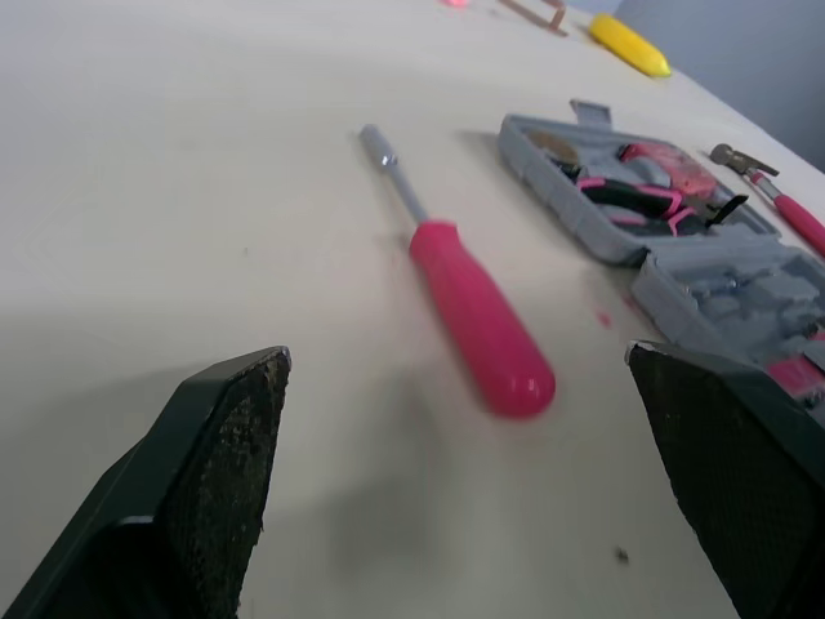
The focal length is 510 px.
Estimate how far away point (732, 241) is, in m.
0.300
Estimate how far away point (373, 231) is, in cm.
19.9
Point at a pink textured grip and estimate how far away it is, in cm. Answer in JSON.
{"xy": [508, 366], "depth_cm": 15.2}
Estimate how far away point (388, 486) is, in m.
0.129
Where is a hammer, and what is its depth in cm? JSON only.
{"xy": [743, 164], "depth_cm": 50.2}
